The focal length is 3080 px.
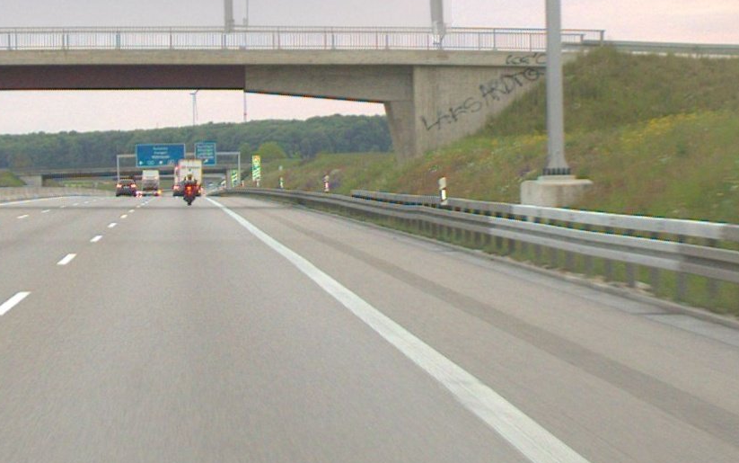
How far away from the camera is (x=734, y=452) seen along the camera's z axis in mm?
16831

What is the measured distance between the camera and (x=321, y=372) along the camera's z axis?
75.3 ft

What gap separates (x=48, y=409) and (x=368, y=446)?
10.5 ft

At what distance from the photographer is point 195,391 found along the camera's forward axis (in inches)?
814

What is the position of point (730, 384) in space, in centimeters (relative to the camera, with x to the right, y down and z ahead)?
(256, 108, 2203)

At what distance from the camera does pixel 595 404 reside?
2016cm

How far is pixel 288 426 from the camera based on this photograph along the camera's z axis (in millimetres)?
18150

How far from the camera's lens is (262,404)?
19793 mm

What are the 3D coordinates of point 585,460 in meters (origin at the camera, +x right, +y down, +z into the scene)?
(1.13, 1.20, 16.35)

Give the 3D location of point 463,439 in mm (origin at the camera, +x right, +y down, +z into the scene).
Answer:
(534, 1171, 17544)

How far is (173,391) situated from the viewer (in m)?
20.7

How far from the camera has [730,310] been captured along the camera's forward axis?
31850mm

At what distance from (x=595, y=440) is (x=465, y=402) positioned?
9.20 ft

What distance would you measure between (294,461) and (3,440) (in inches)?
79.7

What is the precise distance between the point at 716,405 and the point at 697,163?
160 ft

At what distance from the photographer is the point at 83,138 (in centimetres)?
7334
